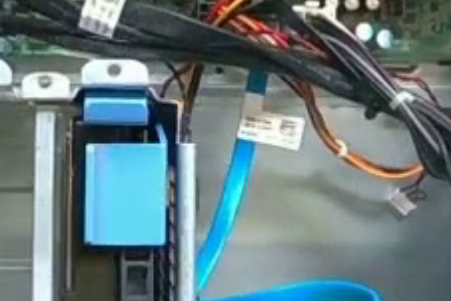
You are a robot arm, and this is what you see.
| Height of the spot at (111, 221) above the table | 15.6 centimetres |
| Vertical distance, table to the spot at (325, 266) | 0.0 centimetres |
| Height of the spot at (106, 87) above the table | 15.6 centimetres |
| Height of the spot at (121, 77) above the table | 15.8 centimetres |
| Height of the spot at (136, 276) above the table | 15.1 centimetres |
